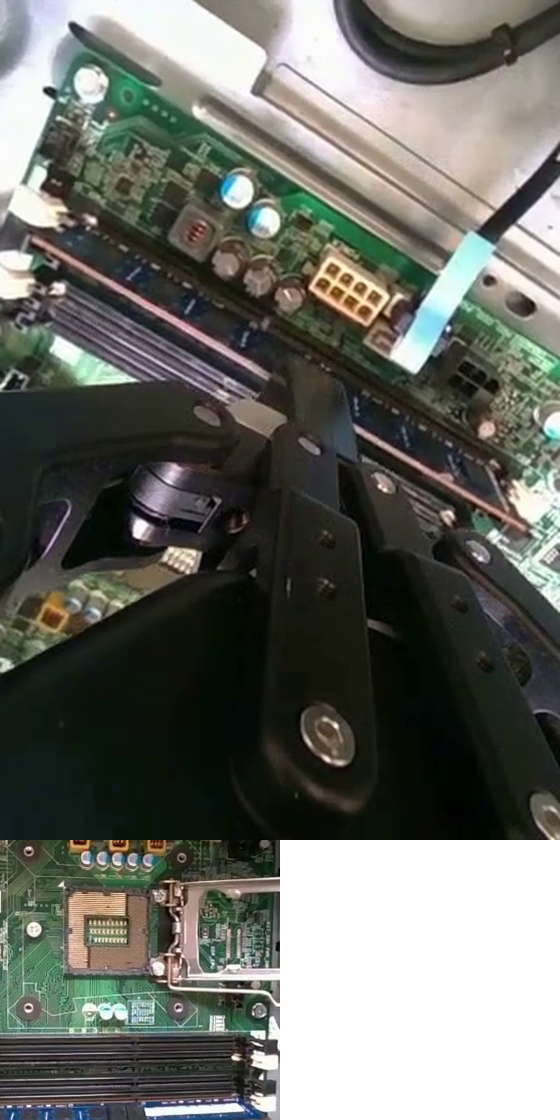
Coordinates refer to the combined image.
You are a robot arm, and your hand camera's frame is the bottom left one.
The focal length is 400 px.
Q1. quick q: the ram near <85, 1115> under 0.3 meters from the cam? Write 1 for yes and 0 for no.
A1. 1

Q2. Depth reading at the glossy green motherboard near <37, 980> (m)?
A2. 0.190 meters

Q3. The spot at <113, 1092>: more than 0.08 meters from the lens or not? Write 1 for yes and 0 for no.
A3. 1

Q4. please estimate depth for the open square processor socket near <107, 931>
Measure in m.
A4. 0.196 meters

